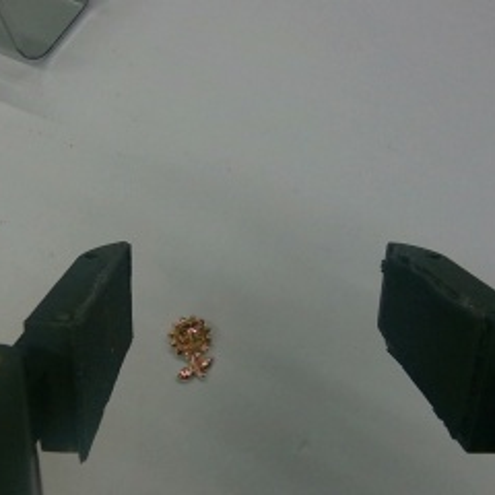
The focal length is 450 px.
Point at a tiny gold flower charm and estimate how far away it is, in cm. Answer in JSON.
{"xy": [188, 347], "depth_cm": 15.8}
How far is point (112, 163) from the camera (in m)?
0.19
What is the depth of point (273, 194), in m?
0.18
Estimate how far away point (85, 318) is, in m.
0.07
